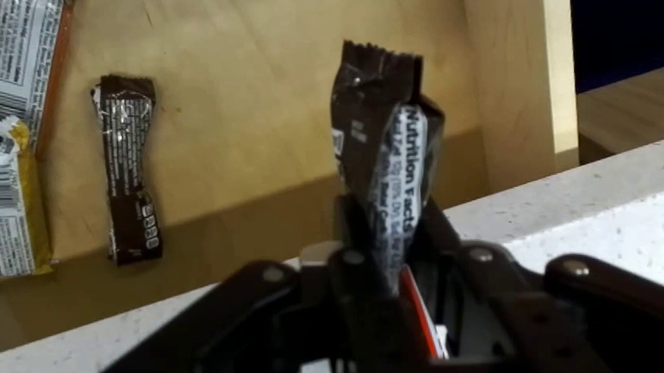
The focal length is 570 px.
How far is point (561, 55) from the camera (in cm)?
26.8
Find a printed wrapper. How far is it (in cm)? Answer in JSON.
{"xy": [378, 120], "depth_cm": 13.7}
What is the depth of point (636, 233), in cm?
23.6
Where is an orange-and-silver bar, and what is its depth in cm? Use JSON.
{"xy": [20, 43], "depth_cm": 29.5}
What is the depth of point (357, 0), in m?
0.334
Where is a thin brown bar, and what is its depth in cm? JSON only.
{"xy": [129, 171], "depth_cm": 32.7}
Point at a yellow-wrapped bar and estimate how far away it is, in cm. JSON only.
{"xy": [0, 209], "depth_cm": 31.2}
